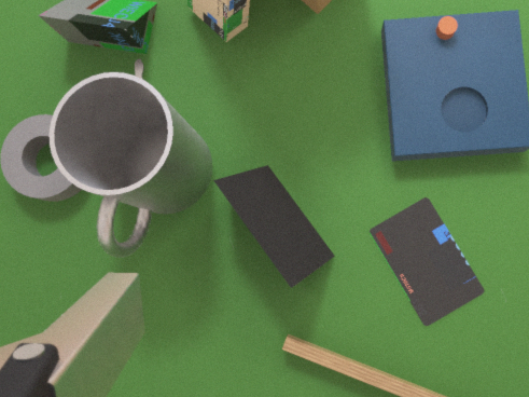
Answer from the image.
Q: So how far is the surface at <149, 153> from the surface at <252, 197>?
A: 0.103 m
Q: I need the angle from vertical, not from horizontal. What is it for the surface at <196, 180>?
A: 0 deg
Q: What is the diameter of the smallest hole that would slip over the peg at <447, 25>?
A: 0.014 m
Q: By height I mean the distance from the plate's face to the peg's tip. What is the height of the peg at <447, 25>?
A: 0.009 m
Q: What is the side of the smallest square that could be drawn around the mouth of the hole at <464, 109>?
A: 0.035 m
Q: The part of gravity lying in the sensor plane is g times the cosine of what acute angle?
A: 80 deg
